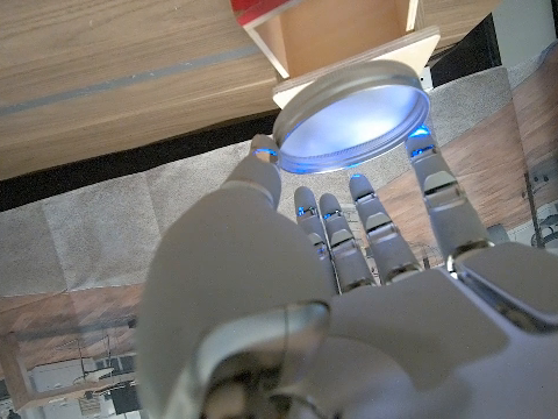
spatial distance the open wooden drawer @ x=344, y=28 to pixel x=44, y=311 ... 77.9 cm
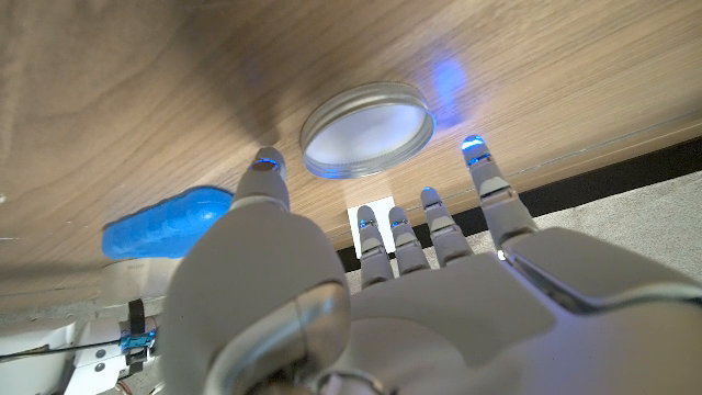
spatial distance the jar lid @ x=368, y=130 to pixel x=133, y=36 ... 10.9 cm
